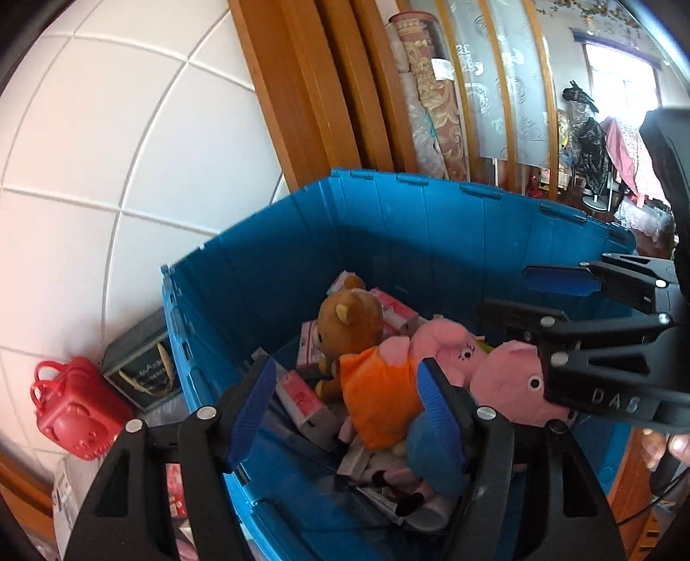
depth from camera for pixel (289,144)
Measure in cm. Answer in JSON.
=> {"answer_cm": 58.6}
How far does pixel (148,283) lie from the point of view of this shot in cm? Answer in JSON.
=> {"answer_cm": 55.3}
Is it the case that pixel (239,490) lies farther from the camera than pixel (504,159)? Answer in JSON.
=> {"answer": false}
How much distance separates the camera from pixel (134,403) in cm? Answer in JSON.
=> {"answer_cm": 47.4}
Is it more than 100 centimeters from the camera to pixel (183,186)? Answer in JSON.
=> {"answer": false}
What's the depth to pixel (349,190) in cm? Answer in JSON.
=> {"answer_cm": 50.7}
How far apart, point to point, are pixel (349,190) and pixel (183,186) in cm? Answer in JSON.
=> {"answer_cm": 41.9}
